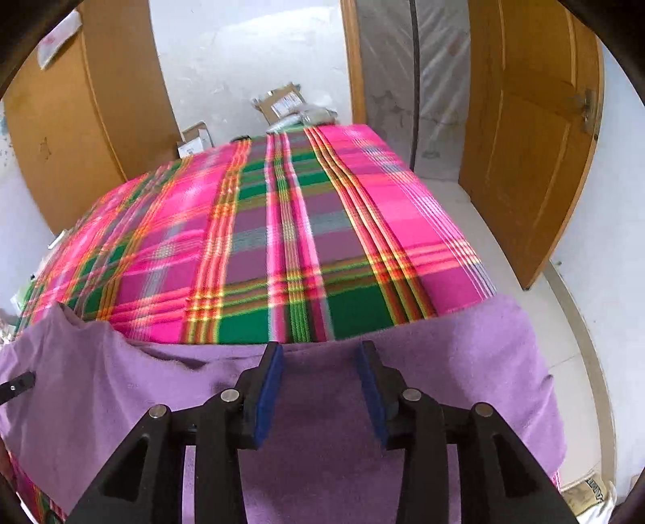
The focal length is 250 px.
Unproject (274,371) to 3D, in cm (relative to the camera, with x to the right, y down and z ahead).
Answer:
(-1.9, 3.7, 9.7)

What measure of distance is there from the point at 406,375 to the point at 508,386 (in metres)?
0.063

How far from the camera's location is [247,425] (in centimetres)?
6.5

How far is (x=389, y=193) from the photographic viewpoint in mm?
244

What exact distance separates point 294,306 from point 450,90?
5.912ft

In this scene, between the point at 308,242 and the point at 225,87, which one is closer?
the point at 308,242

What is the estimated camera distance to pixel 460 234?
0.628 feet

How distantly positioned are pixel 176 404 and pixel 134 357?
5.1 cm

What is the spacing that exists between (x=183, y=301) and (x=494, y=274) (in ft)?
4.211

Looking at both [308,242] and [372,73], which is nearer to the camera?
[308,242]

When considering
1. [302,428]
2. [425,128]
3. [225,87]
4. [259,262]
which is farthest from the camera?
[425,128]

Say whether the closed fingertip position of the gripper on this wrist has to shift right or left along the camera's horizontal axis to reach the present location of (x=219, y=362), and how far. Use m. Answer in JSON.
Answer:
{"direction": "left", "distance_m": 0.057}

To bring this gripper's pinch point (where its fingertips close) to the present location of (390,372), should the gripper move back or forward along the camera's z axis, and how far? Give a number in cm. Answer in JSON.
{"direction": "back", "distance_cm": 4.0}

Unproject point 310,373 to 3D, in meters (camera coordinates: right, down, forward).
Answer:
(-0.005, 0.045, 0.118)

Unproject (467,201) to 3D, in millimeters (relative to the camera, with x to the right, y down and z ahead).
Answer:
(1013, -564, 1429)

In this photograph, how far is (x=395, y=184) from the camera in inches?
10.05

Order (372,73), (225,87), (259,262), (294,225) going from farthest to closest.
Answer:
(372,73)
(225,87)
(294,225)
(259,262)

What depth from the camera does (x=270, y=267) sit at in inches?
7.51

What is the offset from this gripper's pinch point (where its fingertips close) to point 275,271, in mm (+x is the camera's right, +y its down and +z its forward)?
(-35, -45, 58)

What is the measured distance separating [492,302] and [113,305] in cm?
33.1

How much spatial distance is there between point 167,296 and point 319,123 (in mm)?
1010

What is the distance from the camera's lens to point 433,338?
0.399 ft

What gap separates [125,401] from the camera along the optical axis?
108 mm

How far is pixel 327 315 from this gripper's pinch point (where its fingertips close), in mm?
31

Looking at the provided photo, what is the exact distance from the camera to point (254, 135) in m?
1.133

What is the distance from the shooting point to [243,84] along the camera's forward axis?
0.907m

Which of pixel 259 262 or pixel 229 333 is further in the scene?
pixel 259 262
